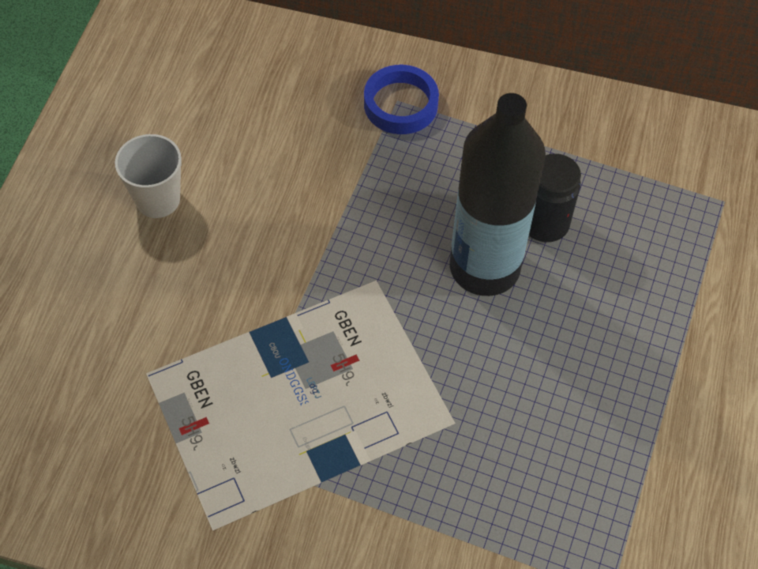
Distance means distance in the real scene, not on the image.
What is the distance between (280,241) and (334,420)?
25.3 centimetres

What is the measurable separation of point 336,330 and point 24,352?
0.368 m

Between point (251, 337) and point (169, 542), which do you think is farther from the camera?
point (251, 337)

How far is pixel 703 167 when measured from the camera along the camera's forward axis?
5.208 ft

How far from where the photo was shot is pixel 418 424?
4.583ft

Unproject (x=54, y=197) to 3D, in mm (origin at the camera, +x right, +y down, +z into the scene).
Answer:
(-412, -111, 1551)

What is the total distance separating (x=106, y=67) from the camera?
166.0 cm

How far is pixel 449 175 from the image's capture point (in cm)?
157.5

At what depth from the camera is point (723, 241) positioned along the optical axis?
1530mm

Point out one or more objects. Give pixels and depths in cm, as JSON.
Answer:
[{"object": "bottle", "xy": [496, 199], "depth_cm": 130.9}]

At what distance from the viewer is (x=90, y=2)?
2.561 m

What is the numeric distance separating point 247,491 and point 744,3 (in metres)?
1.004

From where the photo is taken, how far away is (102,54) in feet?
5.484

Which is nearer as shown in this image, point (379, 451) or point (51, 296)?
point (379, 451)

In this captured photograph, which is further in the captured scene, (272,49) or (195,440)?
(272,49)

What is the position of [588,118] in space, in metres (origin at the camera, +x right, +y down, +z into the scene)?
(0.278, -0.220, 1.626)

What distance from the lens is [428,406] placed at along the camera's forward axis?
55.46 inches

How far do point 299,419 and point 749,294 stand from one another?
0.568m
